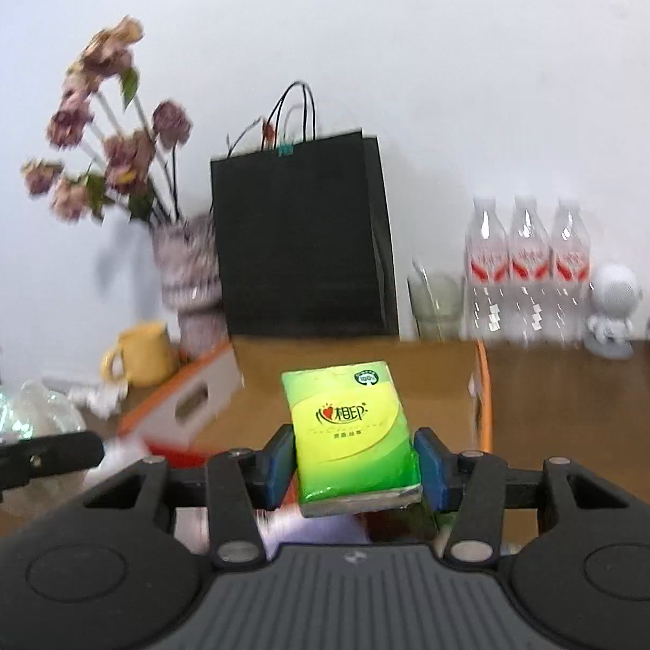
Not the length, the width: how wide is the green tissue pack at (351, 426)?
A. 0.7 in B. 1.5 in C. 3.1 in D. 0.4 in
B.
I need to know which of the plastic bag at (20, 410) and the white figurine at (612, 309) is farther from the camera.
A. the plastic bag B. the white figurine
B.
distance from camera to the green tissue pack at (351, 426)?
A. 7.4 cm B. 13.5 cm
B.
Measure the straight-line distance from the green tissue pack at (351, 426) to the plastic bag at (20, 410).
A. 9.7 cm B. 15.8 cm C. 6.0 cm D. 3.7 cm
B.
